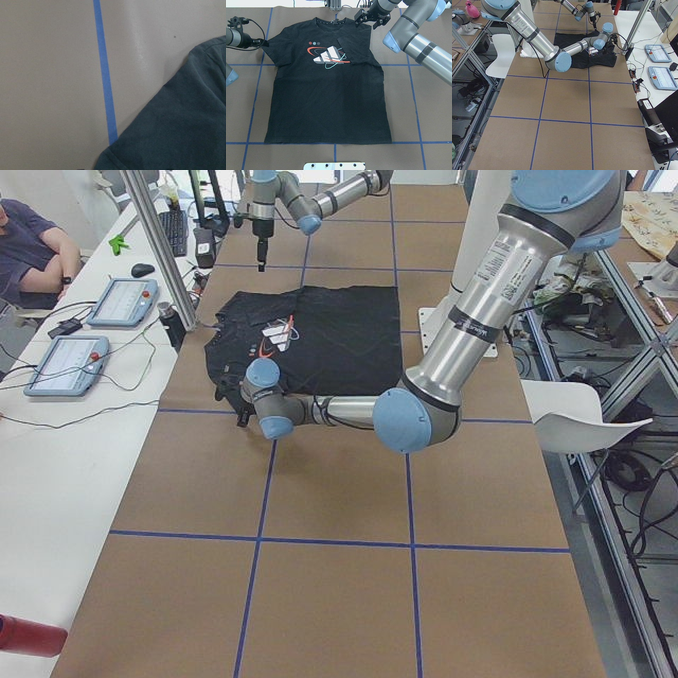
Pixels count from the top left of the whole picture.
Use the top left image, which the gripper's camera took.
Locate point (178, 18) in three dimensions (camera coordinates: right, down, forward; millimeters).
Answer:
(111, -115, 281)

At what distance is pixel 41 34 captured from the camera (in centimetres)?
20.2

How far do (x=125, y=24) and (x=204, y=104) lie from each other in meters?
0.16

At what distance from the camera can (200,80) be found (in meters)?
0.22

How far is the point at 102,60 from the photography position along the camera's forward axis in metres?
0.21

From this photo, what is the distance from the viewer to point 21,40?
0.633 feet

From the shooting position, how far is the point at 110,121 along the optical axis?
180mm

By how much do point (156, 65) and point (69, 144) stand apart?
0.492ft

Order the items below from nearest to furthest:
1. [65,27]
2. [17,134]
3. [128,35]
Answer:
[17,134], [65,27], [128,35]

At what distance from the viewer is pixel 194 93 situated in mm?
218

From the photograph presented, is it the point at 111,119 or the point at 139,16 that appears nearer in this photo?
the point at 111,119

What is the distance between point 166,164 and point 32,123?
145 millimetres

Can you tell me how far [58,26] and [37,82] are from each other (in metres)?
0.08

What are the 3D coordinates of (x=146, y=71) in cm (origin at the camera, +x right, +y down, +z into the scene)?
(4.5, -1.9, 22.0)

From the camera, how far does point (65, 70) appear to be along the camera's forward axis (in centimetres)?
19.1

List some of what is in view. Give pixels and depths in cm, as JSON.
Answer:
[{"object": "sleeve cloth", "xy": [176, 134], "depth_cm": 19.2}]

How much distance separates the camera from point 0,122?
6.07 inches

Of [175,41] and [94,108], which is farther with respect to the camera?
[175,41]
